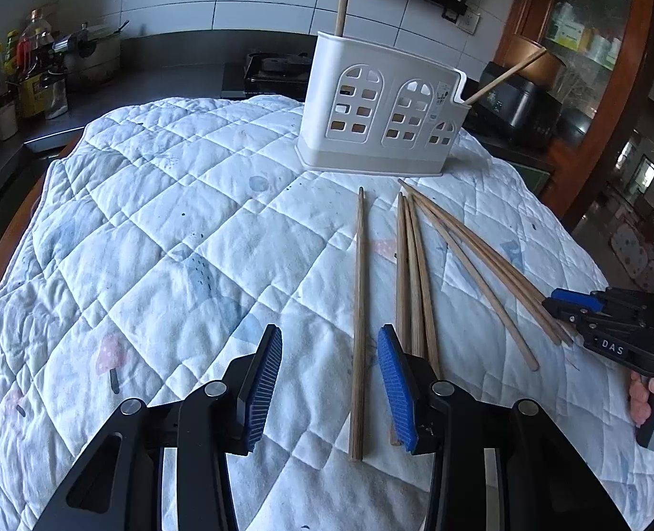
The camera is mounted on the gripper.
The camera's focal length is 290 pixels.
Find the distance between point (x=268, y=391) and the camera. 92 mm
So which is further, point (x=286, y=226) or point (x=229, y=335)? Point (x=286, y=226)
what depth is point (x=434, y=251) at 248 mm
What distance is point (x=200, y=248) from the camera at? 199 mm
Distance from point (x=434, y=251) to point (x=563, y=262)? 223 mm
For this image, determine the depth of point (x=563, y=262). 298 mm
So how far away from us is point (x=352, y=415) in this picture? 140 mm
